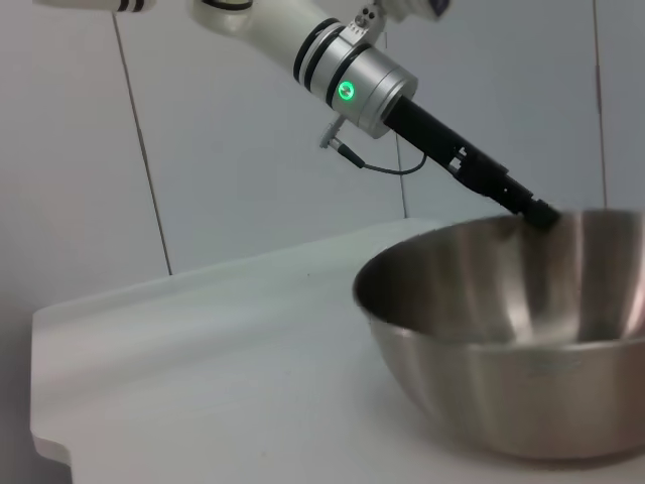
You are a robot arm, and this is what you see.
Between the point at 292,277 and the point at 304,421, what's closest to the camera?
point at 304,421
dist the point at 289,304 to the point at 454,449? Measure in cm.
34.6
What depth would a depth sensor at the camera report for the point at 319,349? Measure in cm.
53.1
